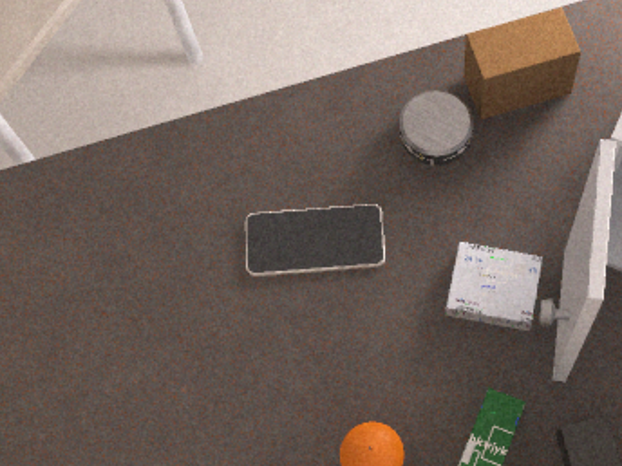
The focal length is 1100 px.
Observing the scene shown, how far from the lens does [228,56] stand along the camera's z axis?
6.834 feet

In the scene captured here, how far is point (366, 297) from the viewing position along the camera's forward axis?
1218 millimetres

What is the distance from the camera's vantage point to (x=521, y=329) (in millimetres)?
1184

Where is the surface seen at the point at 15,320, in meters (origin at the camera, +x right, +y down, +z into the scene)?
(-0.321, 0.096, 1.251)

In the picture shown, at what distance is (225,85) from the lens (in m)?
2.06

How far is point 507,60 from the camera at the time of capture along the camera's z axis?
47.13 inches

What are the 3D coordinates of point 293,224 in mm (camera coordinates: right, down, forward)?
(-18, -9, 1249)

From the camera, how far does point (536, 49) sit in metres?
1.20

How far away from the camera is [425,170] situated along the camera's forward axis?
4.153ft

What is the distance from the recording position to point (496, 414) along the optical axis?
1.11 metres

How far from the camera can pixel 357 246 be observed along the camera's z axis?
123.2 cm
